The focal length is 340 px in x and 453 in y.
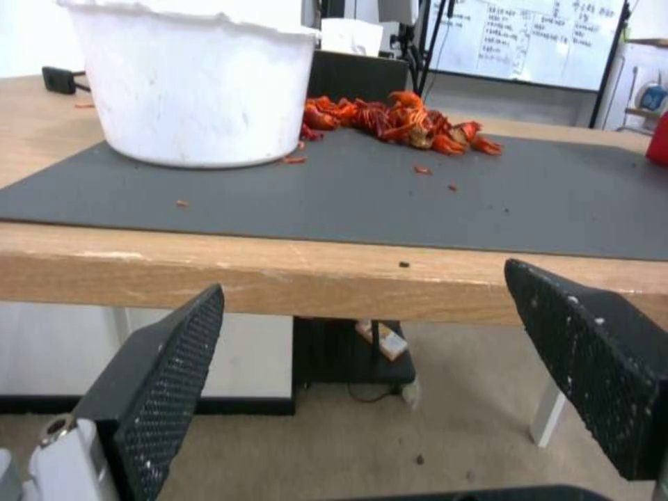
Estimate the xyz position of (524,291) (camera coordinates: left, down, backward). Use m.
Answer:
(-0.061, 0.009, -0.108)

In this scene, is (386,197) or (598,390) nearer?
(598,390)

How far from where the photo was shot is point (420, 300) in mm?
188

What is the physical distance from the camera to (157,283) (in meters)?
0.171

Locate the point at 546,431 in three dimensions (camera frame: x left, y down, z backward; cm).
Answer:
(-68.3, 42.0, -107.8)

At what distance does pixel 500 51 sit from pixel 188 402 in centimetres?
285.3

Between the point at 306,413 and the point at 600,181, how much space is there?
92.5cm

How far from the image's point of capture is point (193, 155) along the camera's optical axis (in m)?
0.272

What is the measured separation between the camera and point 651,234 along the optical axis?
0.258 metres

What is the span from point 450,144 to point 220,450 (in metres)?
0.894

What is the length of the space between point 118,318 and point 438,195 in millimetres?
884

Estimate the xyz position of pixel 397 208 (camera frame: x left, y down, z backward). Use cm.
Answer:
(-4.9, -2.7, -25.8)

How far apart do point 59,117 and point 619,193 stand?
62.1cm

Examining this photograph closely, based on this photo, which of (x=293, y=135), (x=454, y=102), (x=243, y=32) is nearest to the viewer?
(x=243, y=32)

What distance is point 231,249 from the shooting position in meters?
0.185

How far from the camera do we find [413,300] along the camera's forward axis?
18.7cm

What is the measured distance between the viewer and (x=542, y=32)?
2.395 meters

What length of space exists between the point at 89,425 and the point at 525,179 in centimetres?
40.0

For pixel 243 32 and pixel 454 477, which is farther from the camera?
pixel 454 477

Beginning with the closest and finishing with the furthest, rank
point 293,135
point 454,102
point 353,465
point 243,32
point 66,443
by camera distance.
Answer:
point 66,443 → point 243,32 → point 293,135 → point 353,465 → point 454,102

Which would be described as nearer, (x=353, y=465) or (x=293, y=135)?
(x=293, y=135)

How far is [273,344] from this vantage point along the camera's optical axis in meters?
1.009

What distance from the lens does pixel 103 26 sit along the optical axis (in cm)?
23.4
